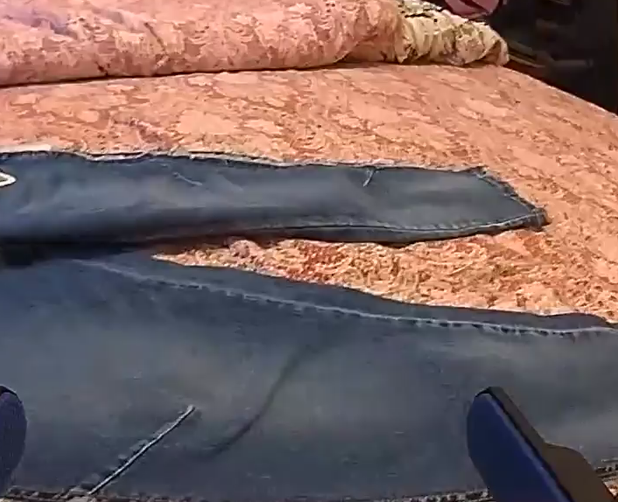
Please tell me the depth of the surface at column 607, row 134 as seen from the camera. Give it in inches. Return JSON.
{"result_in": 41.6}
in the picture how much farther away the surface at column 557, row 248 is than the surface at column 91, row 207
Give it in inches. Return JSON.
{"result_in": 4.8}
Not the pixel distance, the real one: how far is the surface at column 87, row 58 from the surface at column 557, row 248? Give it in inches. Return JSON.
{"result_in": 30.3}
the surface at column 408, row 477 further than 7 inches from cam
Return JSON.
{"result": true}
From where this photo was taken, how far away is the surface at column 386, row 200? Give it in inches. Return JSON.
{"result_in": 21.3}
